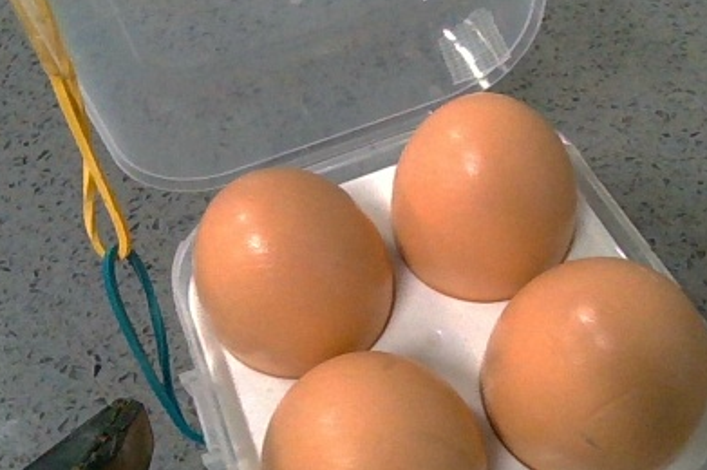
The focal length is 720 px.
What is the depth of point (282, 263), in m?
0.14
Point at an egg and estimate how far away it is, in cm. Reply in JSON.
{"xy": [597, 360], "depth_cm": 12.2}
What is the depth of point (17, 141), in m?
0.24
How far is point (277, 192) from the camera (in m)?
0.14
